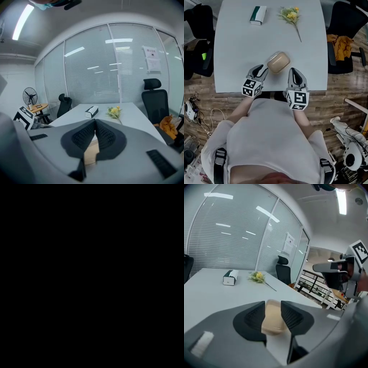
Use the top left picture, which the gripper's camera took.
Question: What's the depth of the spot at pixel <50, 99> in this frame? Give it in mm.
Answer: 1498 millimeters

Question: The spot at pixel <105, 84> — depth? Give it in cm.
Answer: 88.2 centimeters

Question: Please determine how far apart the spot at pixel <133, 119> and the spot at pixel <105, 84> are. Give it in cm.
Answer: 65.2 centimeters

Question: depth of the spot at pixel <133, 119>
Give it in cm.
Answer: 38.2 centimeters

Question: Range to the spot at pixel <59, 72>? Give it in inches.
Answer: 46.7 inches

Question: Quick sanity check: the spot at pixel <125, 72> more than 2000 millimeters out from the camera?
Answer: nope

